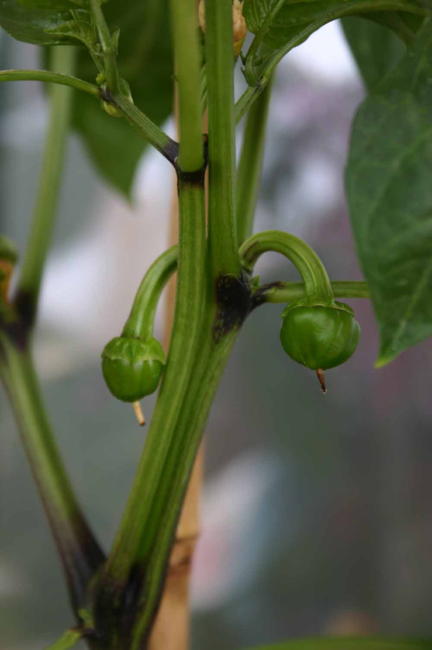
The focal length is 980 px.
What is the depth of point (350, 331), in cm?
16.1
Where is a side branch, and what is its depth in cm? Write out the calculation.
Pixel: (46, 194)
Opposite edges: (24, 326), (68, 47)
Size in the image = sqrt((68 - 24)^2 + (326 - 47)^2) = 282 px
Physical size: about 6.6 cm
Depth = focal length * physical size / size in the image = 980 * 6.6 / 282 = 22.9 cm
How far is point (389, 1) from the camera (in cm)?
17.5
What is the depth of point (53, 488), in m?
0.194
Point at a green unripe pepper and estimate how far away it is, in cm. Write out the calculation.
Pixel: (310, 313)
Opposite edges: (270, 230), (338, 364)
Size in the image = sqrt((338 - 270)^2 + (364 - 230)^2) = 150 px
Physical size: about 2.4 cm
Depth = focal length * physical size / size in the image = 980 * 2.4 / 150 = 15.7 cm
